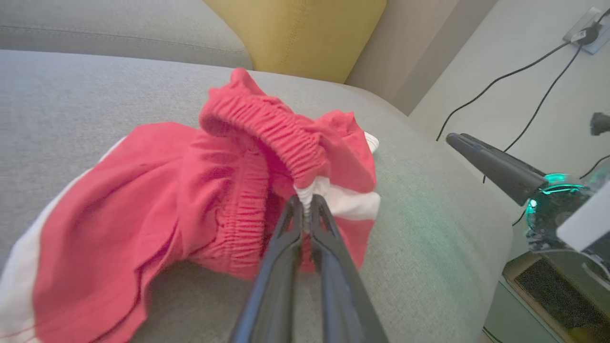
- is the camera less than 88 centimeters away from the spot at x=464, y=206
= Yes.
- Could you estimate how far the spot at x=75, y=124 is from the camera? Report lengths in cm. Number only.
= 17.1
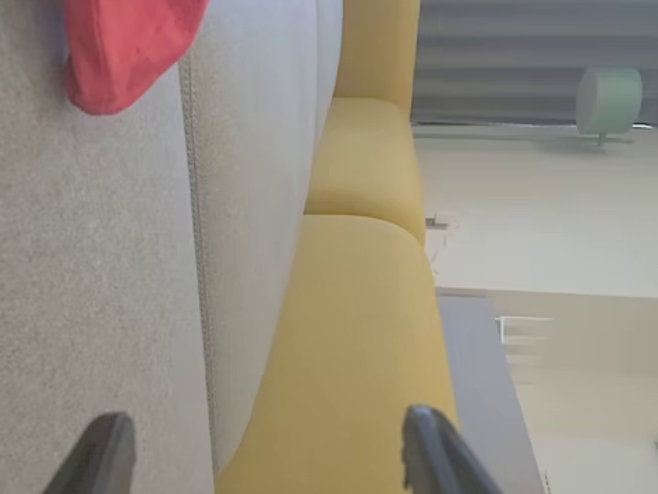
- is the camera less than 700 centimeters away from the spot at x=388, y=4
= Yes.
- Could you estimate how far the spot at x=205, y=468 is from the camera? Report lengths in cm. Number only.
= 45.3
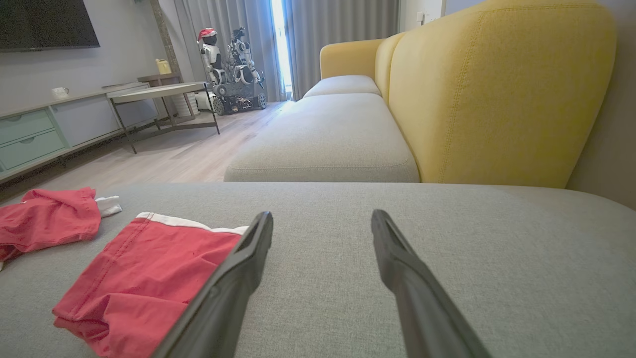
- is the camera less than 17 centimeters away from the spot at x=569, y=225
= No.
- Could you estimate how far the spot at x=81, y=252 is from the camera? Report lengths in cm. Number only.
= 34.7
